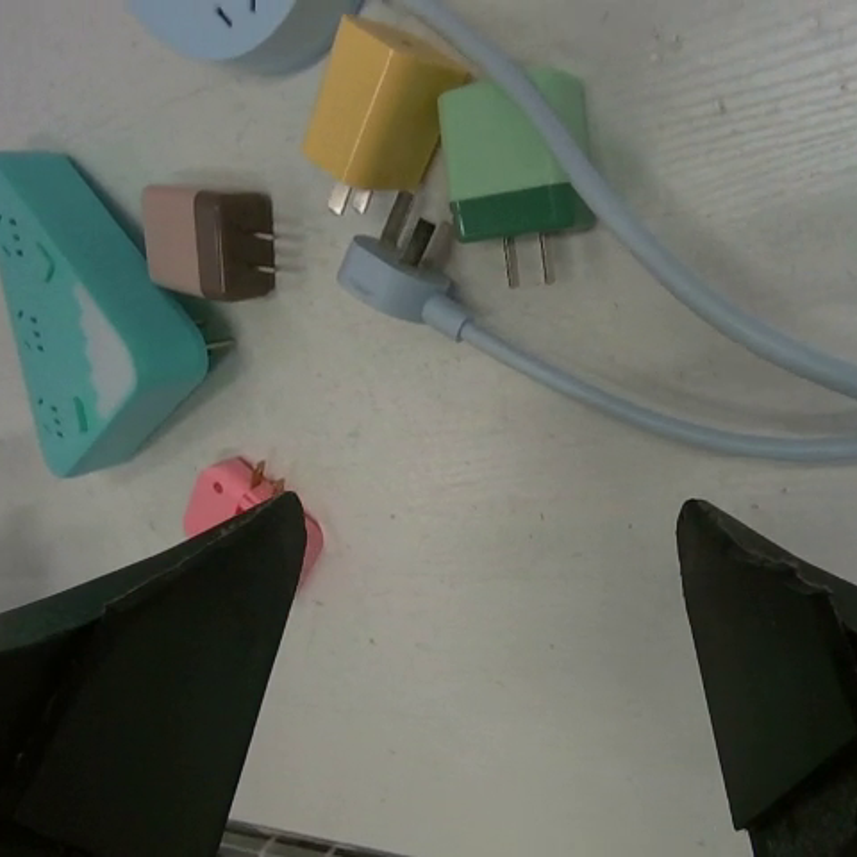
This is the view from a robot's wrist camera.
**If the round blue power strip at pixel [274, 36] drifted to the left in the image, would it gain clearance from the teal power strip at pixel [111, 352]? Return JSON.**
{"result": "no"}

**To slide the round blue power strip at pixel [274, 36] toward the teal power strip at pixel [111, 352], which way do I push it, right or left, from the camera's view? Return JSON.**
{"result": "left"}

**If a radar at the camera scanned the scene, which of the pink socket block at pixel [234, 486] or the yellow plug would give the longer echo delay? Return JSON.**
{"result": "the pink socket block"}

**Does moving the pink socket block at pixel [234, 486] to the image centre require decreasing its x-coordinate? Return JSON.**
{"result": "no"}

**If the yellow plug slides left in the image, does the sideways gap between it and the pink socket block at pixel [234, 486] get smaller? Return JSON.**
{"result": "yes"}

